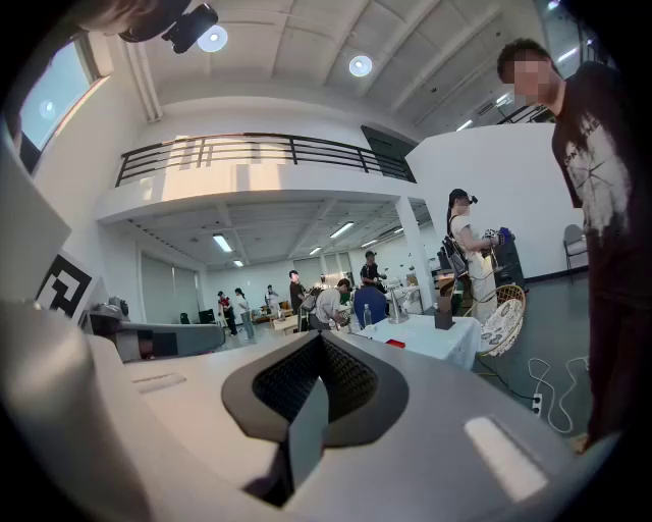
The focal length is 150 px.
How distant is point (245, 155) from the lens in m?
2.036

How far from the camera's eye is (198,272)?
480.6 cm

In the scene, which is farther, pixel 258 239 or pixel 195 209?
pixel 258 239

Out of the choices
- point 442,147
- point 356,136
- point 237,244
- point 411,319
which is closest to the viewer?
point 411,319

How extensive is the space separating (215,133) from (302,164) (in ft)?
5.462

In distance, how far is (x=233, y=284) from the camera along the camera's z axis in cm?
513.7

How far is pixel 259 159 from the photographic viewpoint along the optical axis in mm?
2113

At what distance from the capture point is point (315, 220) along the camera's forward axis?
3.540 meters

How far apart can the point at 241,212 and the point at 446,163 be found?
4.259m

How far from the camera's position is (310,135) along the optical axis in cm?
259.9

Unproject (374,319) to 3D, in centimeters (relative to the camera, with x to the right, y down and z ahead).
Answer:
(58.4, 73.3, 168.3)

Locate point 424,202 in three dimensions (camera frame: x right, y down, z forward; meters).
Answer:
(2.493, -1.364, 3.339)

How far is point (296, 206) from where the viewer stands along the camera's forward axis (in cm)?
298.0

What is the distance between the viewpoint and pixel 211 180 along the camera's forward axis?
159.9 centimetres

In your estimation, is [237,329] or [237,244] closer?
[237,244]

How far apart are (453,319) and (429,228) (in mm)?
5418

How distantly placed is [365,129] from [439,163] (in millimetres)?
2333
